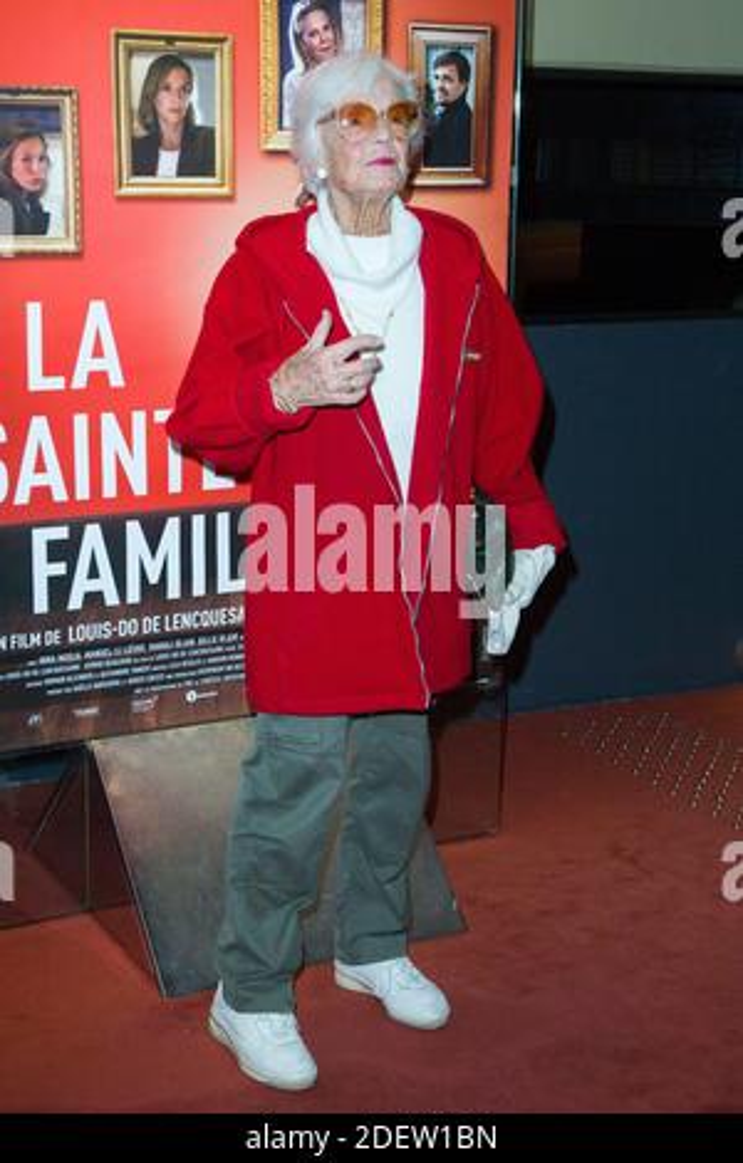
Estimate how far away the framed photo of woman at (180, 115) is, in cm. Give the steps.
Opposite edges: (173, 32), (173, 198)
True span ~ 26.4 cm
Span in the image = 198 - 32 = 166 px
Focal length ~ 1670 px
Distance = focal length * true span / span in the image = 1670 * 26.4 / 166 = 265.6 cm
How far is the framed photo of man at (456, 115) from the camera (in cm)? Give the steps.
Opposite edges: (450, 24), (450, 187)
True span ~ 28.4 cm
Span in the image = 187 - 24 = 163 px
Distance = focal length * true span / span in the image = 1670 * 28.4 / 163 = 291.0 cm
